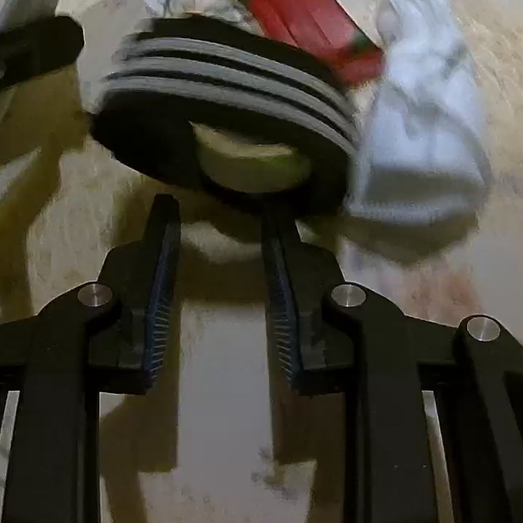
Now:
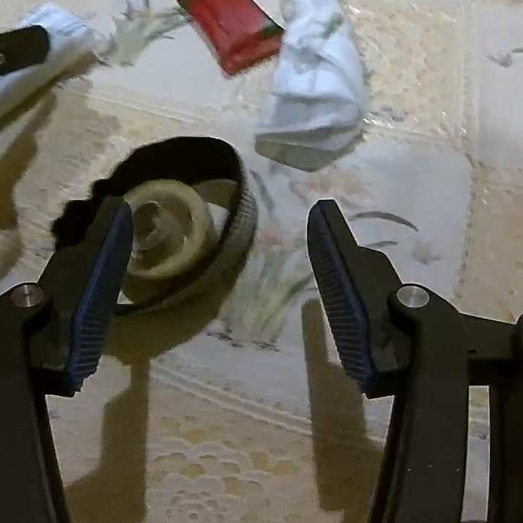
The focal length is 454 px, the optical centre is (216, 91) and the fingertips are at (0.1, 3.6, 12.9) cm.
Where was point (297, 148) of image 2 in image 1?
[394, 231]
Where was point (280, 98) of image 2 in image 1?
[383, 168]
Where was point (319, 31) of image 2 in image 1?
[439, 68]
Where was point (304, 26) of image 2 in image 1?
[416, 57]
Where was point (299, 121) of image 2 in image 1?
[405, 203]
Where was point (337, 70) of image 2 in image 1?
[462, 132]
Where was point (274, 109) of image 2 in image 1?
[368, 178]
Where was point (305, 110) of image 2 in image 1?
[416, 189]
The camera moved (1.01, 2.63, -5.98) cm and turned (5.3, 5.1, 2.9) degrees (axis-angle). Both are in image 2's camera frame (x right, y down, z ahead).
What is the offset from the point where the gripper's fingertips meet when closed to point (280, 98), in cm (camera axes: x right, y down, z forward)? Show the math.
Match in image 1: (383, 168)
Lens distortion: noticeable, but triangulation still works here
Without the rotation = (383, 168) rotated by (-5.3, -5.1, -2.9) degrees = (346, 202)
Shift in y = 202 - 98 = 104 px
Pixels from centre = 202 - 91 = 111 px
Depth = (focal length * move down - pixels from centre * move ahead) / shift = (454 * 2.63 - 111 * (-5.98)) / 104 = (1194.02 - (-663.78)) / 104 = 1857.8 / 104 = 17.9 cm
Right of the camera = (x - centre x) * depth / focal length = (280 - 216) * 17.9 / 454 = 2.5 cm
Down from the camera = (y - centre y) * depth / focal length = (98 - 91) * 17.9 / 454 = 0.3 cm
Offset = (right, down, depth) - fingertips = (2.5, 0.3, 17.9) - (0.1, 3.6, 12.9) = (2.4, -3.3, 5.0) cm
Between the fingers? no
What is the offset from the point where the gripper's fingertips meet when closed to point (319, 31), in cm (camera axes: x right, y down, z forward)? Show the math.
Match in image 1: (439, 68)
Lens distortion: too large to triangulate
Depth: about 18.3 cm
Right of the camera: about 4.3 cm
Down from the camera: about -2.5 cm
Offset = (right, down, depth) - fingertips = (4.3, -2.5, 18.3) - (0.1, 3.6, 12.9) = (4.2, -6.1, 5.4) cm
Between the fingers? no
